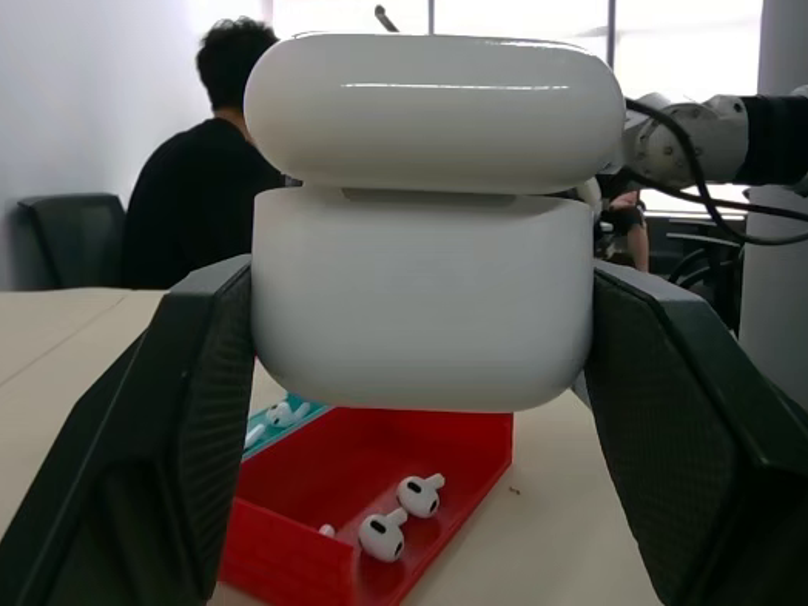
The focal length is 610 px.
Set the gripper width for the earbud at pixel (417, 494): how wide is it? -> 19 millimetres
